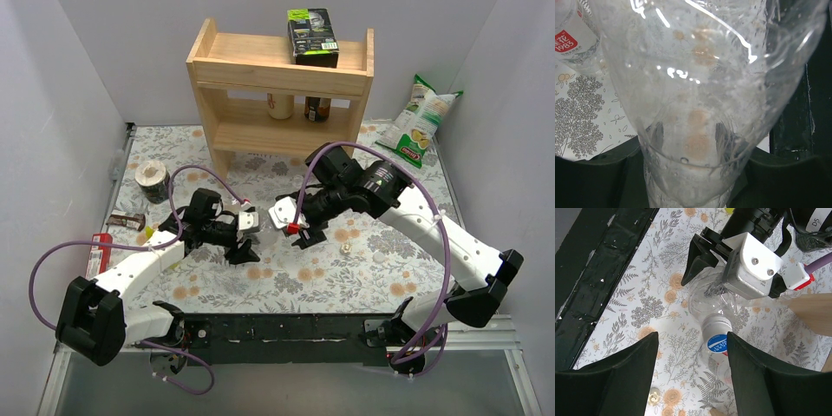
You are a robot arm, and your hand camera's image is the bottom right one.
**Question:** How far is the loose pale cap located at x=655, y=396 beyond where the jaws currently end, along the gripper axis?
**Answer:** 2.6 cm

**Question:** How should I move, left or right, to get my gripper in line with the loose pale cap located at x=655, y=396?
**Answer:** left

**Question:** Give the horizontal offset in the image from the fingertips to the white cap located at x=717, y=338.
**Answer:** right by 2.4 cm

